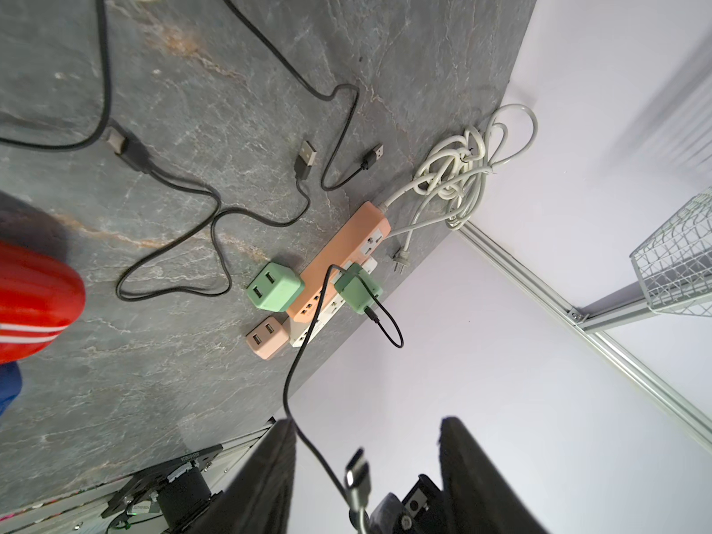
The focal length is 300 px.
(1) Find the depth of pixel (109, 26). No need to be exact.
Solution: About 12 cm.
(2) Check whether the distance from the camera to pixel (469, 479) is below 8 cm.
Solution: Yes.
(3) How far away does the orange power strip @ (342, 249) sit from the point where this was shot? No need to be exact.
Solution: About 35 cm.
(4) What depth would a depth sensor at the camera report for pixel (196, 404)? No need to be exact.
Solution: About 39 cm.
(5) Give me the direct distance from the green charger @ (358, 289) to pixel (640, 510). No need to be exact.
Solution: About 84 cm.
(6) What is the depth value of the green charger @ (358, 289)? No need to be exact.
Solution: About 36 cm.
